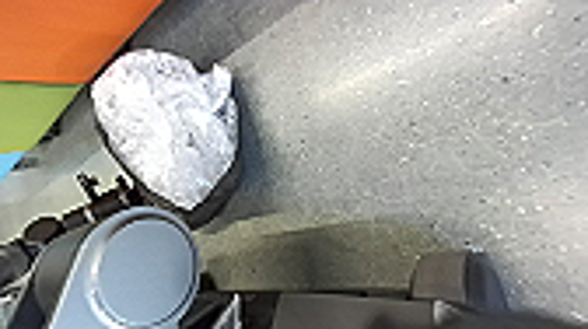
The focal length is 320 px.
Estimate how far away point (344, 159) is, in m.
0.50
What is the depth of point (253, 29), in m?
0.58
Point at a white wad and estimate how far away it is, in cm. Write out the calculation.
Location: (166, 131)
Opposite edges: (119, 59), (225, 165)
Size in pixels = sqrt((225 - 119)**2 + (165 - 59)**2) = 150 px
Physical size ~ 24.5 cm
Depth = focal length * physical size / size in pixels = 320 * 24.5 / 150 = 52.3 cm
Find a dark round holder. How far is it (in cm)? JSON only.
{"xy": [215, 204], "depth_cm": 59.0}
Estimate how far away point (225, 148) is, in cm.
56.8
